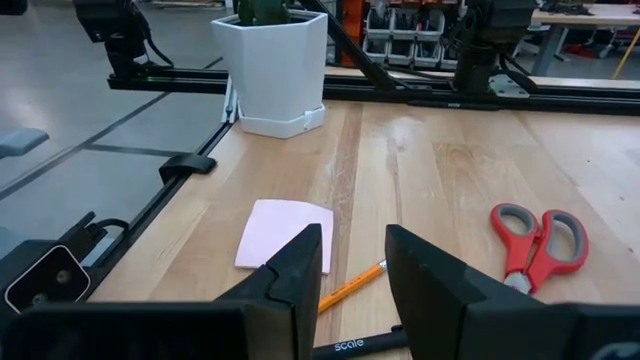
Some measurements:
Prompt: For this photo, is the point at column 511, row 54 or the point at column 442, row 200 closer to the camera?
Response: The point at column 442, row 200

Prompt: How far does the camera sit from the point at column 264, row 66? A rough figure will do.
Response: 15in

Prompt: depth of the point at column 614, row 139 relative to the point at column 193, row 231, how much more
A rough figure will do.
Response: 6in

